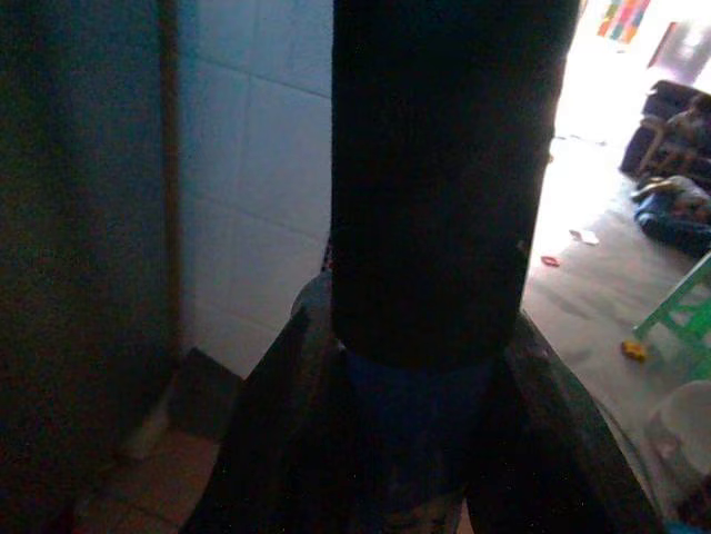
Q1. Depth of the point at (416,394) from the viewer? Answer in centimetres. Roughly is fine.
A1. 6cm.

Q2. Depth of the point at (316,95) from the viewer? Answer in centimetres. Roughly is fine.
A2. 62cm.

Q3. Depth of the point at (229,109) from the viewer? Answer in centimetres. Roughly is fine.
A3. 66cm.

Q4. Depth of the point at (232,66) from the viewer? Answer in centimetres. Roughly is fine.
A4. 63cm.

